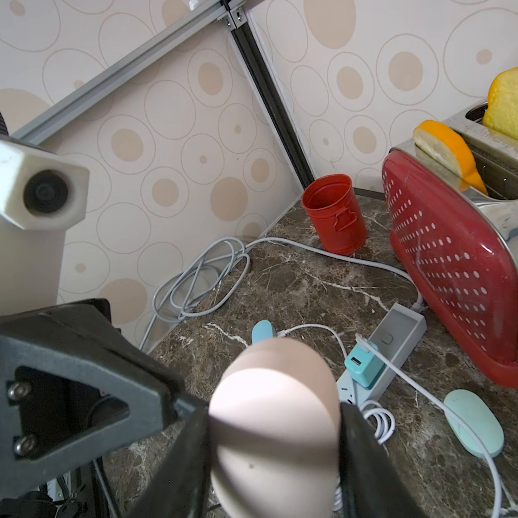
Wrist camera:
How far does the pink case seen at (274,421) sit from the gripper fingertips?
16 millimetres

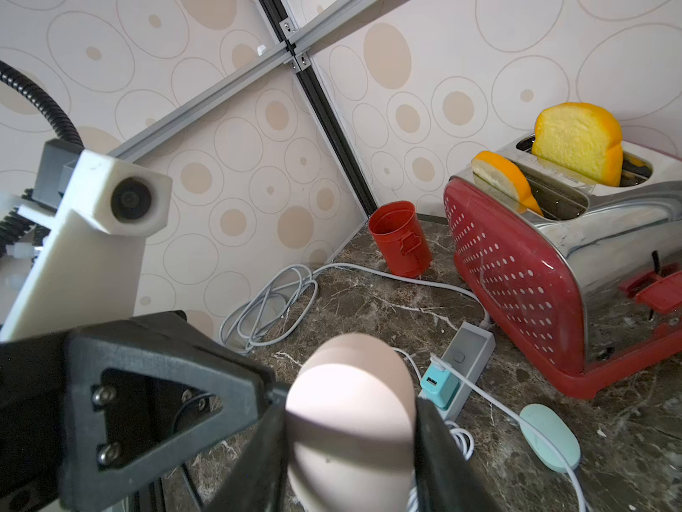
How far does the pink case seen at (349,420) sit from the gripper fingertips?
14 millimetres

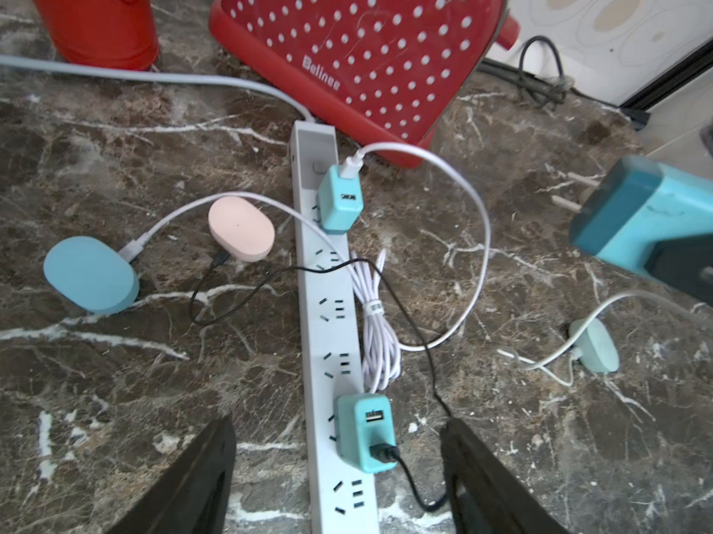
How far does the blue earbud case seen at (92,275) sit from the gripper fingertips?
212 millimetres

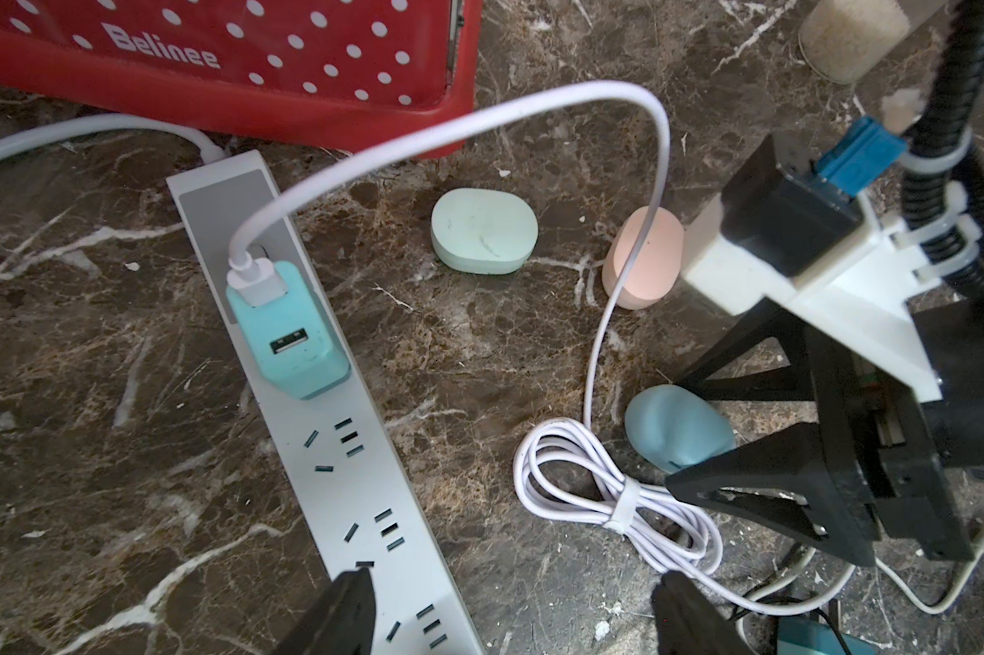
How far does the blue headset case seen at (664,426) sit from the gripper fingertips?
156 millimetres

